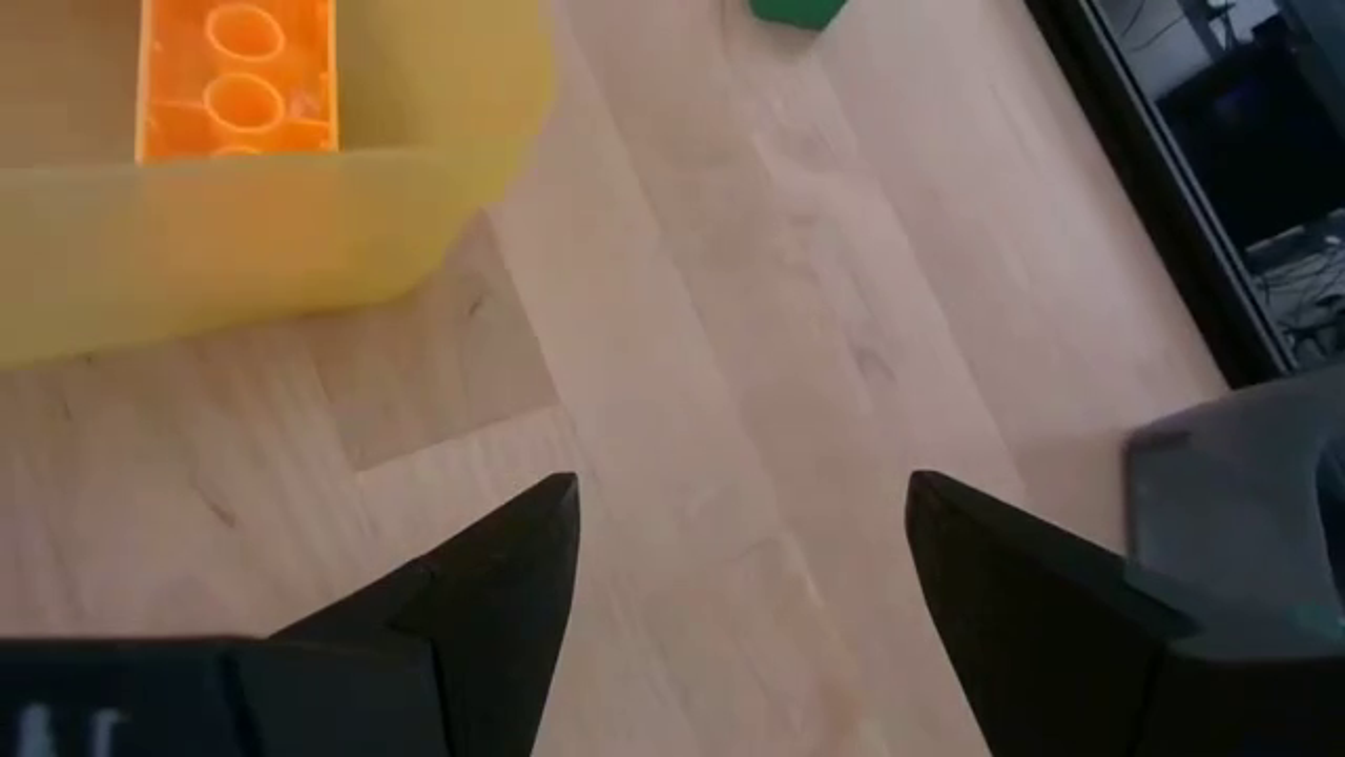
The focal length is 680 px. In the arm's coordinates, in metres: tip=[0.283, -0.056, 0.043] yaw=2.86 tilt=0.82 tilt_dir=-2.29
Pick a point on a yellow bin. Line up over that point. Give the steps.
Yellow bin: at (160, 251)
Going straight down, the gripper lands at: (625, 538)
Offset right in the picture: about -0.086 m
Offset up in the picture: about 0.027 m
Picture right, in the arm's axes = (cos(yaw), sin(yaw)) = (cos(2.86), sin(2.86)) = (-0.961, 0.278)
Picture up, in the arm's axes = (-sin(yaw), cos(yaw)) = (-0.278, -0.961)
Move = offset right * picture right + offset up * picture up = -0.086 * (-0.961, 0.278) + 0.027 * (-0.278, -0.961) = (0.075, -0.050) m
Goal = tip + move = (0.283, -0.056) + (0.075, -0.050) = (0.358, -0.106) m
Distance to move = sqrt(0.075^2 + (-0.050)^2) = 0.090 m
Already lined up (within 0.02 m)? 0.090 >= 0.02, so no
